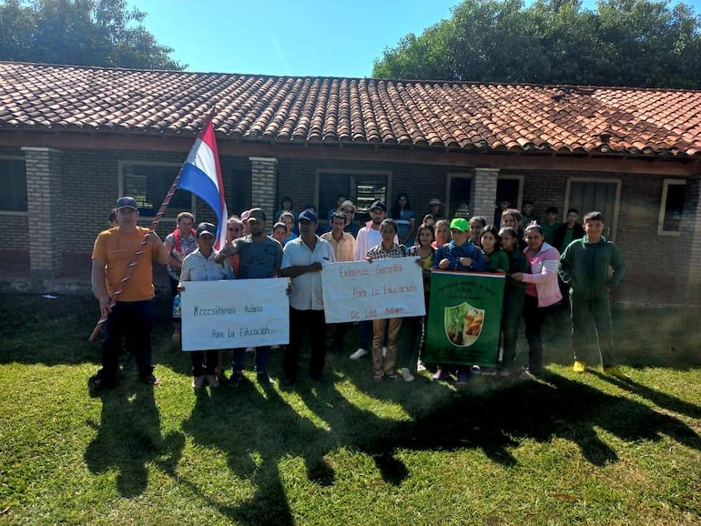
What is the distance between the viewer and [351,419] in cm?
423

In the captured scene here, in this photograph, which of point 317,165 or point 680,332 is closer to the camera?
point 680,332

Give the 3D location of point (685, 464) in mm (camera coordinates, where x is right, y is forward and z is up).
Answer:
(2575, 3580, -1548)

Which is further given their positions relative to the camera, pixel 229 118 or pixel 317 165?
pixel 317 165

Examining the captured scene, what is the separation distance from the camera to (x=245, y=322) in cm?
466

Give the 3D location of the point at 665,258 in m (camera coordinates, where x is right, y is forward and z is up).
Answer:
(7.66, 11.35, 0.10)

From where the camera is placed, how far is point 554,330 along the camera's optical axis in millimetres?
7113

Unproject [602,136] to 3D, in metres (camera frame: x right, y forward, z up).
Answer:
(4.77, 8.84, 2.41)

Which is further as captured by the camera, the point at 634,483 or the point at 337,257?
the point at 337,257

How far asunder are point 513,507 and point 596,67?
23784 mm

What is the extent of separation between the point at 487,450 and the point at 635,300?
6700 mm

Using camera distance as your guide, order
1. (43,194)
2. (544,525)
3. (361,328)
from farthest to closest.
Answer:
(43,194) → (361,328) → (544,525)

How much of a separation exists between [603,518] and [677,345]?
4727mm

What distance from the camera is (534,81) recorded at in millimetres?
22312

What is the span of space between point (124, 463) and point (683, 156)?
9.62 m

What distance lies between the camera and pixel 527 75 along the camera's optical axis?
22.2 meters

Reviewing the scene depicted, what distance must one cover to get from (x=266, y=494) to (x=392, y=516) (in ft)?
2.83

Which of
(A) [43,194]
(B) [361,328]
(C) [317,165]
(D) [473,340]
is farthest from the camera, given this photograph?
(C) [317,165]

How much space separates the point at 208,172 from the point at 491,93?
9.81 metres

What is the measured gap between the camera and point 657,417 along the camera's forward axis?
437 cm

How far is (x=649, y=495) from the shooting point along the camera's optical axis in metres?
3.23

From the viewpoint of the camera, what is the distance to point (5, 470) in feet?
10.9

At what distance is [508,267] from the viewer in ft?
15.8
